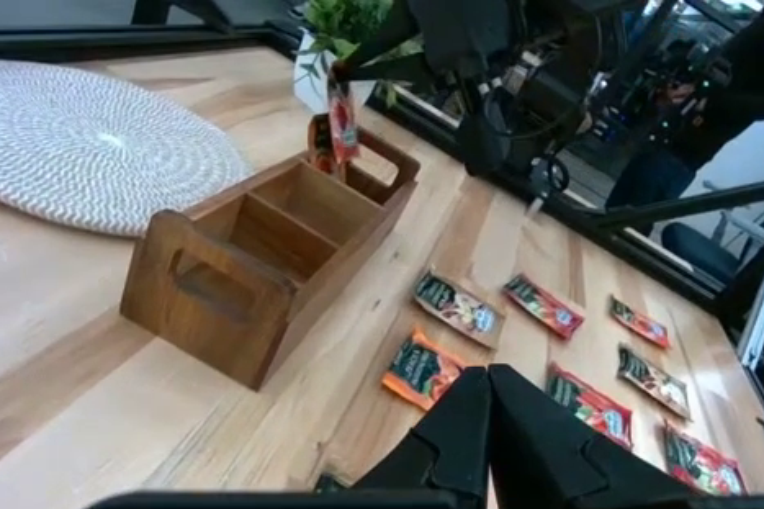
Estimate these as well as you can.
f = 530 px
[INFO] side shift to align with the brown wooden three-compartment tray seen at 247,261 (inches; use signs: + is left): 3.8
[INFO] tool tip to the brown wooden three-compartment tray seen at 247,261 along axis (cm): 13.1
